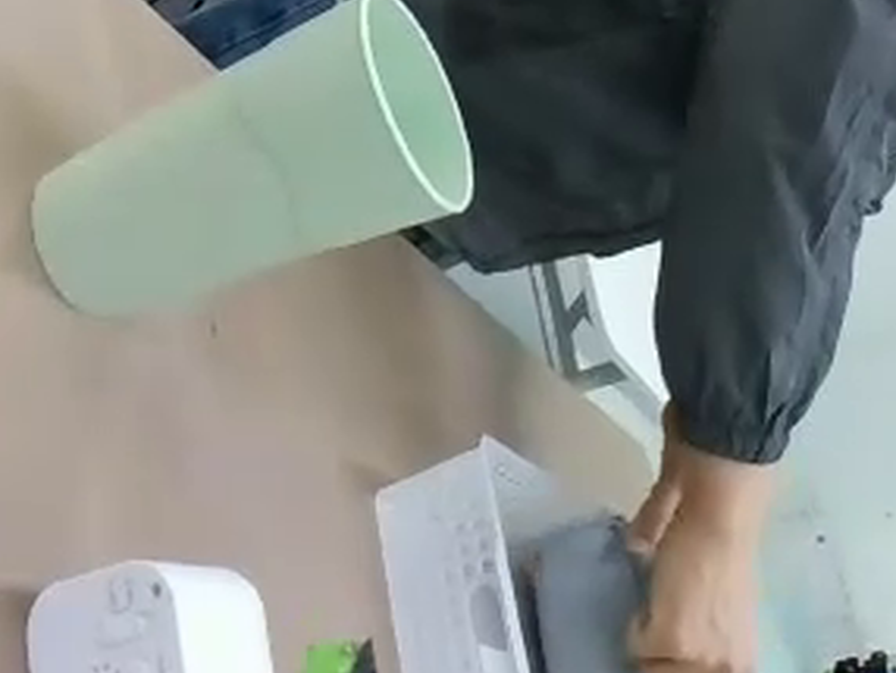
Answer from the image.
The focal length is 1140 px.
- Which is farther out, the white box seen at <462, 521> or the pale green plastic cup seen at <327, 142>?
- The white box is more distant.
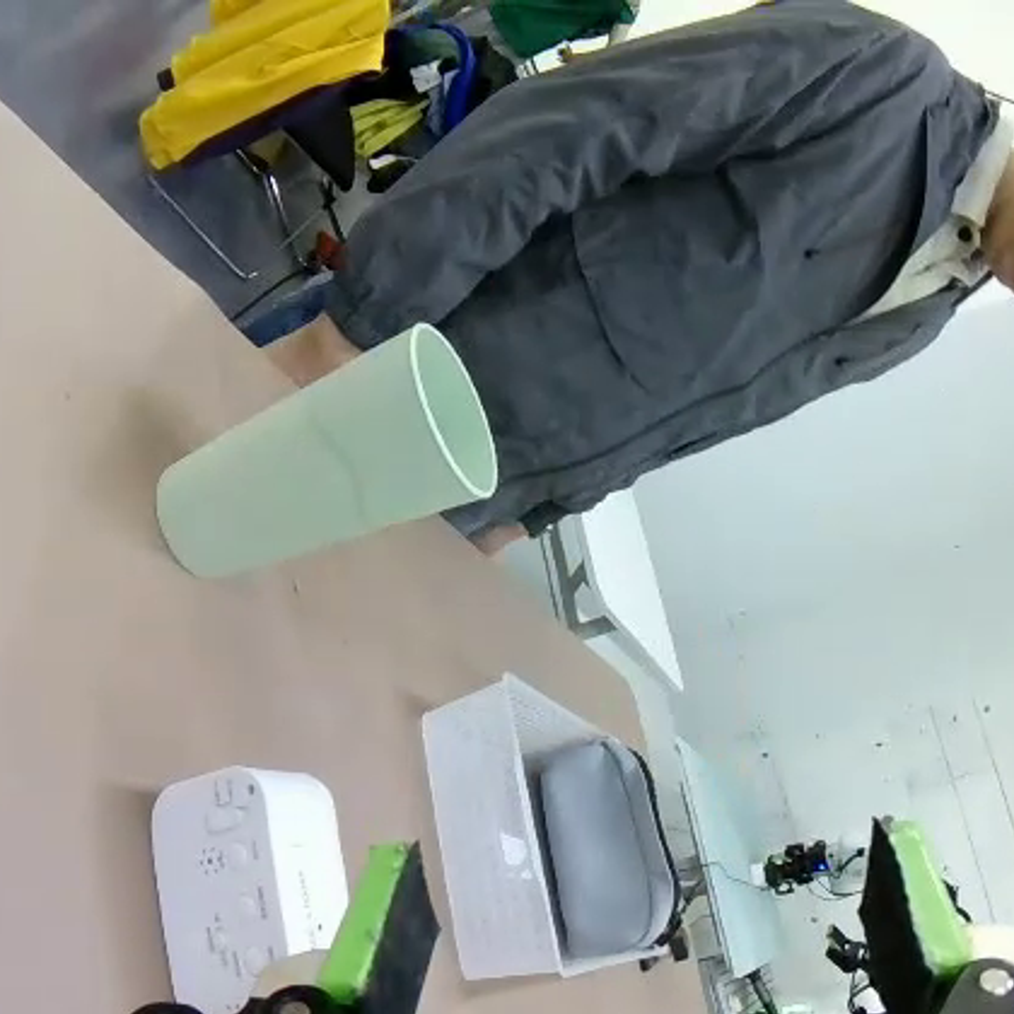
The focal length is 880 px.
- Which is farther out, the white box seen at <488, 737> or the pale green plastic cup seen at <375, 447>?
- The white box is more distant.
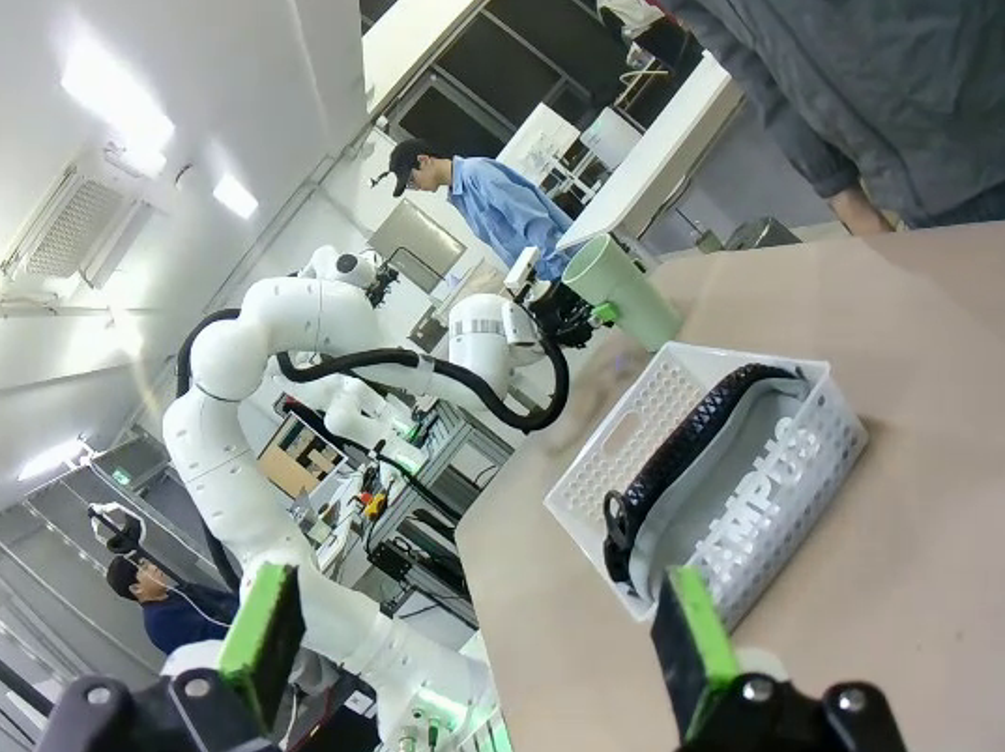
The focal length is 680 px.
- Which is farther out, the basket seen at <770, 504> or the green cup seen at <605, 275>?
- The green cup is more distant.
